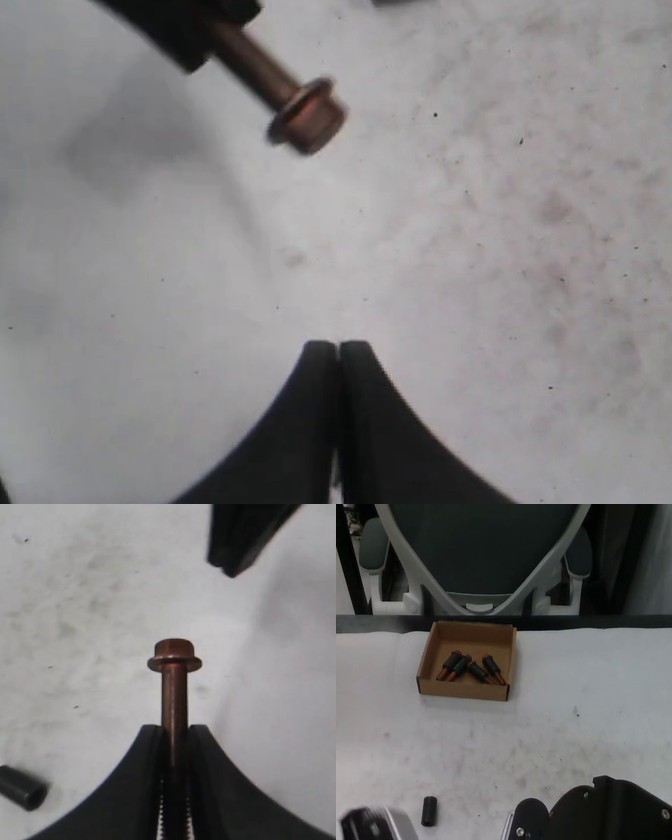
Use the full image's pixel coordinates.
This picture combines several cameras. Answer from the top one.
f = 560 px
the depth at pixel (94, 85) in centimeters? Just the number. 21
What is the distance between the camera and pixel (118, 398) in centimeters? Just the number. 21
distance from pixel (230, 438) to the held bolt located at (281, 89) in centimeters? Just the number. 14
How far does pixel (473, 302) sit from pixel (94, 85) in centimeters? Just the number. 18
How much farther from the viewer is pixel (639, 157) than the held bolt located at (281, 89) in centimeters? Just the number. 15
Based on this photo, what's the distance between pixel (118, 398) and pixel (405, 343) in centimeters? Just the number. 12
